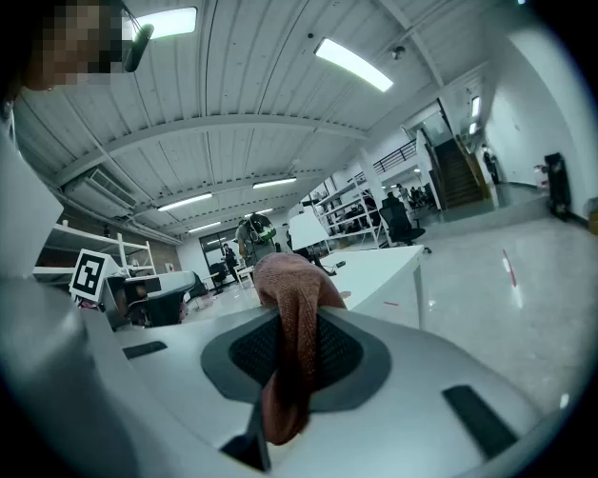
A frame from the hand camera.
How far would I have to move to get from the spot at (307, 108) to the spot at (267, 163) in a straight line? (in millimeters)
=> 1629 mm
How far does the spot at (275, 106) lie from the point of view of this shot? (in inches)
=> 63 in
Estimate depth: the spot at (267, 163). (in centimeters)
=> 313 cm
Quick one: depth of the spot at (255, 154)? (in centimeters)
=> 265 cm
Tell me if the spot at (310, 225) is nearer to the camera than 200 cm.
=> yes
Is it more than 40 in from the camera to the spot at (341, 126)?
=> yes
